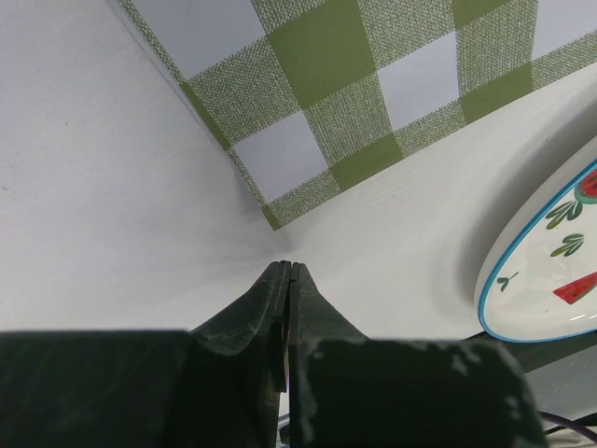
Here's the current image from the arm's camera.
**Question:** Depth-wise, which is further back, point x=400, y=220 or point x=113, y=203? Reply in plain English.
**Answer:** Point x=400, y=220.

**Question:** How far back from the lens is point x=2, y=161 in m? Reply in plain English.
**Answer:** I'd estimate 0.101m.

**Question:** At what distance from the camera does point x=110, y=269 appear in m? Reply in plain English.
**Answer:** Around 0.139m.

**Question:** how far apart point x=113, y=203 and point x=100, y=249
I need it in m. Reply in plain English.
**Answer:** It's about 0.023m.

